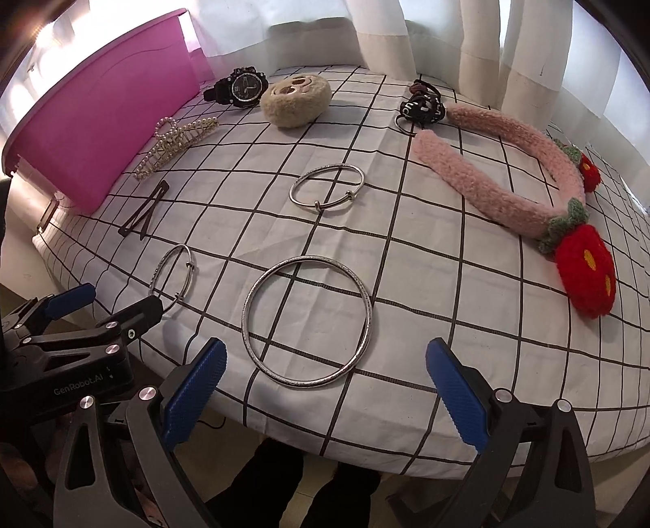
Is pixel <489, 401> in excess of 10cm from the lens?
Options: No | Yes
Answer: No
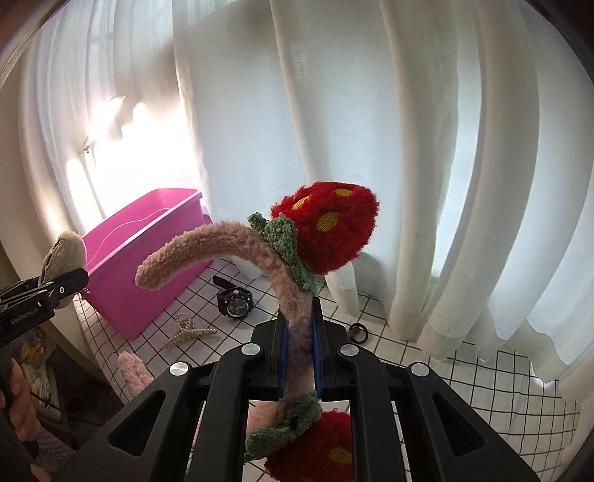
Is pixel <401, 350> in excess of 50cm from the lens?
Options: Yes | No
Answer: No
